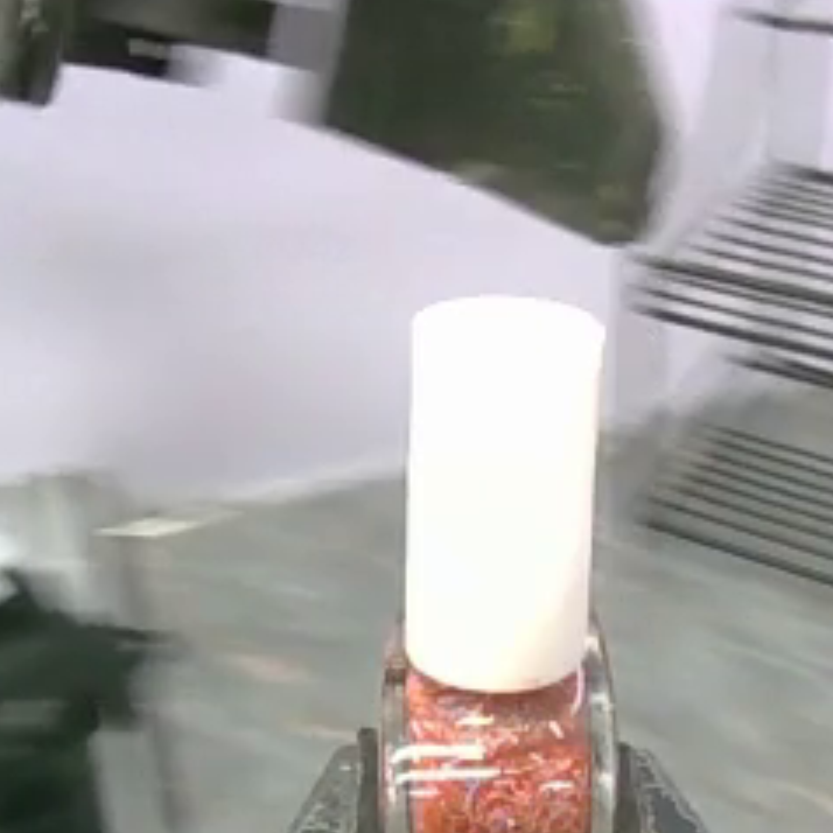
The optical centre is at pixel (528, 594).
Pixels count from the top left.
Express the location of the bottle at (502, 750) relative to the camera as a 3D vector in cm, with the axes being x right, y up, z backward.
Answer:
-0.2, -1.3, -11.3
